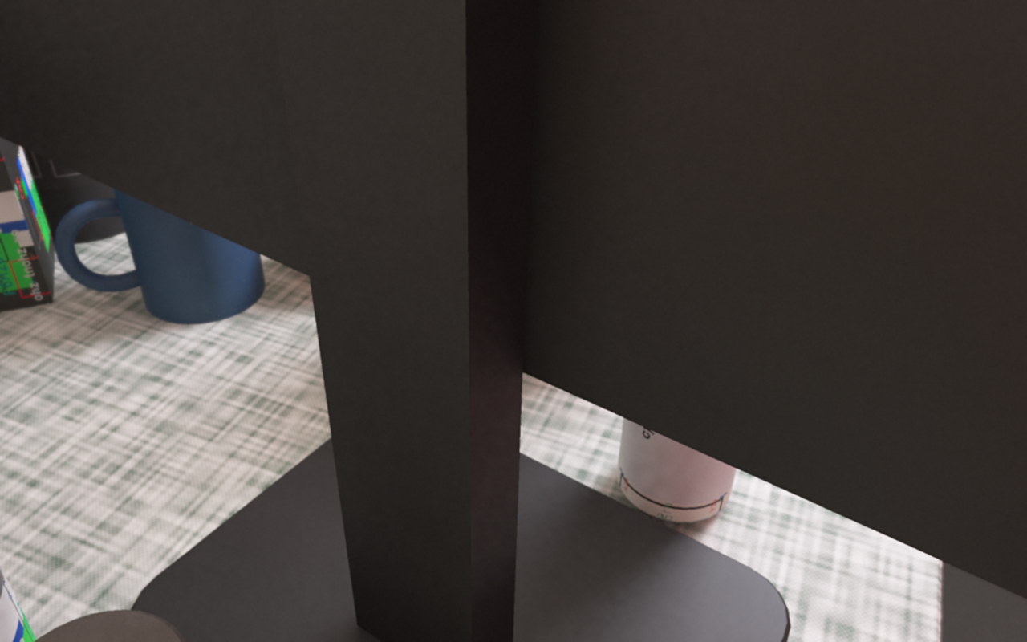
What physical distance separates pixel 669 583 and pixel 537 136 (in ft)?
0.710

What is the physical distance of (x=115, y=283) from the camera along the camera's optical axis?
0.496 meters

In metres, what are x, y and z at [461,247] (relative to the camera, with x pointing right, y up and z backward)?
(-0.012, 0.017, -0.200)

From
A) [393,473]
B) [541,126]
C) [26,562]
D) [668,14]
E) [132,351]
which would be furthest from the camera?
[132,351]

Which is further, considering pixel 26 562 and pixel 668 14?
pixel 26 562

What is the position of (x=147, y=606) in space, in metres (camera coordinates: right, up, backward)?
(-0.142, -0.110, -0.337)

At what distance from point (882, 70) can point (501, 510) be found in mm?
169

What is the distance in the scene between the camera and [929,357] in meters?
0.176

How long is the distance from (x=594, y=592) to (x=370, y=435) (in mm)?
136

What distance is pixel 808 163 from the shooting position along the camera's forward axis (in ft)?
0.560

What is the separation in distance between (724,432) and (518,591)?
161 millimetres

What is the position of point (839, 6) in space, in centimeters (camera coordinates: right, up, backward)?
(5.8, 5.5, -15.4)

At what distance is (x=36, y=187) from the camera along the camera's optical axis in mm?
547

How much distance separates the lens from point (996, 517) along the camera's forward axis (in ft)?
0.603

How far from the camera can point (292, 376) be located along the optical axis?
0.467 meters

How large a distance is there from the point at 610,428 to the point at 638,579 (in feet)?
0.328

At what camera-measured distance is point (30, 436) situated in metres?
0.426

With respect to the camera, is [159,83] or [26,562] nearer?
[159,83]

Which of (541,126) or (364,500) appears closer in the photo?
(541,126)

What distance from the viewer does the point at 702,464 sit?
1.193 ft

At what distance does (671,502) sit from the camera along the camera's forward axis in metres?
0.378

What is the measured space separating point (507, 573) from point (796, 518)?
0.165m

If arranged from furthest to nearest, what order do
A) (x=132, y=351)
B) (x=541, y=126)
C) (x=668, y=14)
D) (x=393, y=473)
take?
(x=132, y=351) → (x=393, y=473) → (x=541, y=126) → (x=668, y=14)
